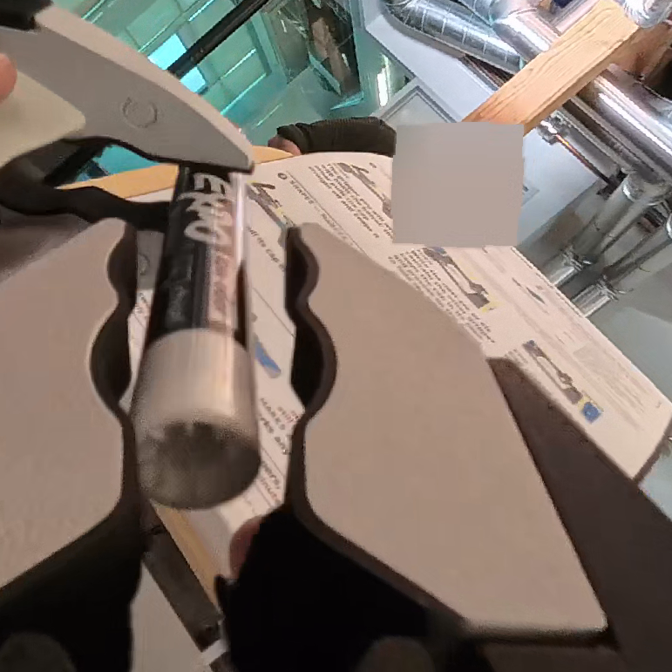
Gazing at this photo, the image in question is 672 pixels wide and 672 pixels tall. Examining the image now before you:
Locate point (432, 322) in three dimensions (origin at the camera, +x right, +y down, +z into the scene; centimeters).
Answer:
(1.3, -0.2, 10.5)

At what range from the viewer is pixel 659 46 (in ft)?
11.01

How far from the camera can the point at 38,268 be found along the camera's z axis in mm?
104

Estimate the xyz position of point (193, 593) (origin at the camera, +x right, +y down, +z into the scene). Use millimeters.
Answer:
(-238, 403, 1128)

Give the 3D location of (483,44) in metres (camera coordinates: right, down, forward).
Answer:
(0.726, -1.523, 3.706)

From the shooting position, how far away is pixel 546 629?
0.07 m

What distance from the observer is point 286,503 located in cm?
7.8

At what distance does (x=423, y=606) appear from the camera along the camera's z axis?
0.07m

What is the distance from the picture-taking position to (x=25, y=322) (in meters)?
0.09

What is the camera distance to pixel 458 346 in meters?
0.10

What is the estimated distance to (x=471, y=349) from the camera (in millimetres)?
101

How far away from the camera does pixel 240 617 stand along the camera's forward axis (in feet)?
0.95

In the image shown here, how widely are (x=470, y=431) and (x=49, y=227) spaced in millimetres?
118
